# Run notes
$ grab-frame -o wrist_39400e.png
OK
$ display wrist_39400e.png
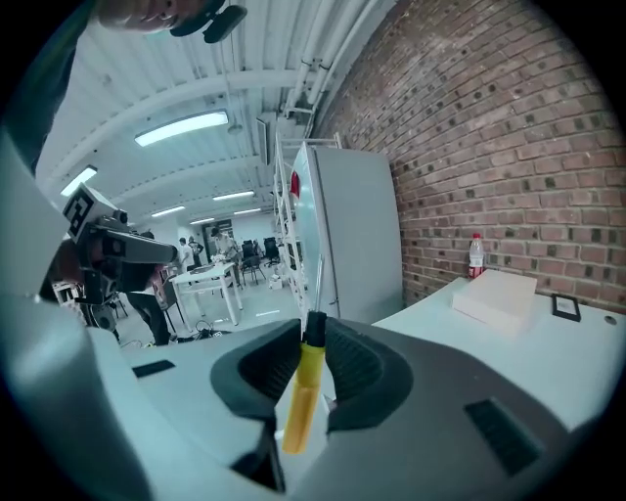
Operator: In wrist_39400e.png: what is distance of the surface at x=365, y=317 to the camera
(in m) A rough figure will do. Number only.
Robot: 0.8
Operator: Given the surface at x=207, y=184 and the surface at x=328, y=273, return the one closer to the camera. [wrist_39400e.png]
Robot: surface at x=328, y=273
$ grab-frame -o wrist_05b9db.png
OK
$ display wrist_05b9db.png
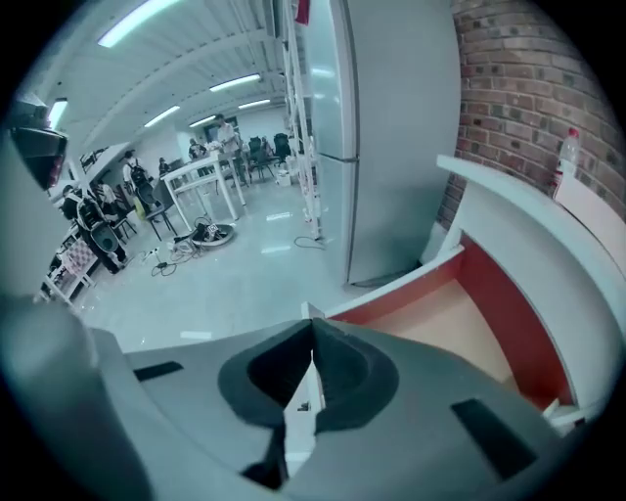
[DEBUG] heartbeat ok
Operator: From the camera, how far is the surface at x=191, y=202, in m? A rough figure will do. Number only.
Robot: 2.9
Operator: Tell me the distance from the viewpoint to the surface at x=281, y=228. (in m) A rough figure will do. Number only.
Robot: 1.5
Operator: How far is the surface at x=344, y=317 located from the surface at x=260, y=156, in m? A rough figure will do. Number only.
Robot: 4.1
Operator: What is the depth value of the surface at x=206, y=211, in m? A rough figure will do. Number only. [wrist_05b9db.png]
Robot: 2.2
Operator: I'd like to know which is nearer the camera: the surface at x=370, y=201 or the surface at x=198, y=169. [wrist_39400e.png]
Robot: surface at x=370, y=201
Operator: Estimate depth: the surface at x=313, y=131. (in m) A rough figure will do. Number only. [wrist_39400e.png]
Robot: 1.9
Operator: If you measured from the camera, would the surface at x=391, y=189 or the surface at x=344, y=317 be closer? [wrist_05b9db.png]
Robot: surface at x=344, y=317
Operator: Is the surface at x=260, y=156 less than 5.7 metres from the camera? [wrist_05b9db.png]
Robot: yes
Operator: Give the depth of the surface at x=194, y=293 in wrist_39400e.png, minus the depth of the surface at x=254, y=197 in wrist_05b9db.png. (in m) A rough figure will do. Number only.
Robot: -0.7
